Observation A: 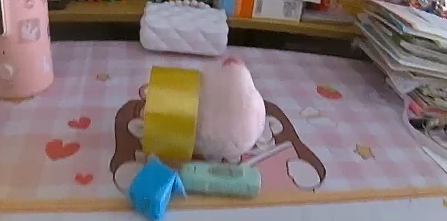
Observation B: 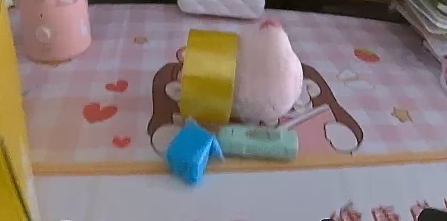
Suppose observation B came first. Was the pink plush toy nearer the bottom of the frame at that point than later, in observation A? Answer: no
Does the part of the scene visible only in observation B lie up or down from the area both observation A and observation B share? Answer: down
